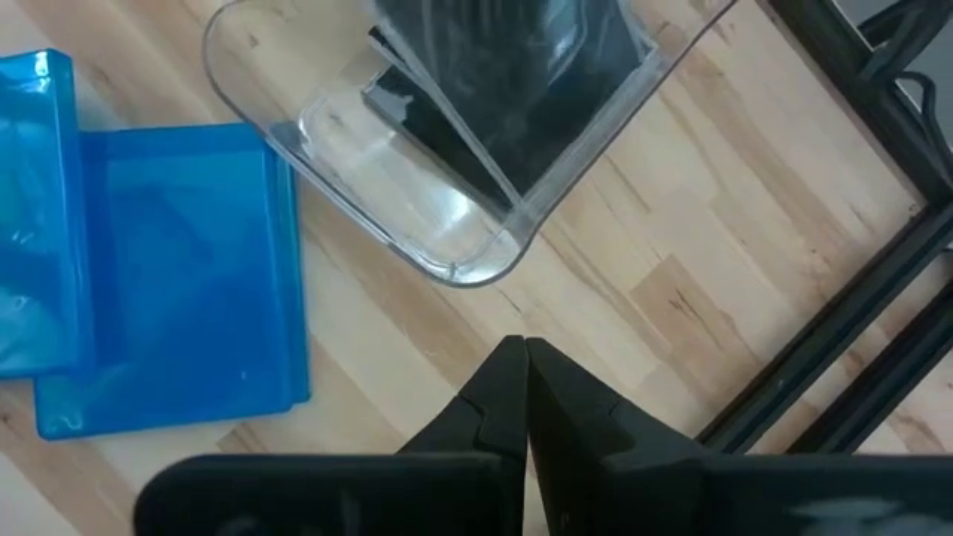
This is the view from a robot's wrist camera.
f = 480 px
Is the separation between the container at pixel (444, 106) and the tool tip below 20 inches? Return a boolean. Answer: true
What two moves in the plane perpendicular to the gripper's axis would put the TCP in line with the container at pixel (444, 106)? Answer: 1.3 inches to the left and 1.8 inches up
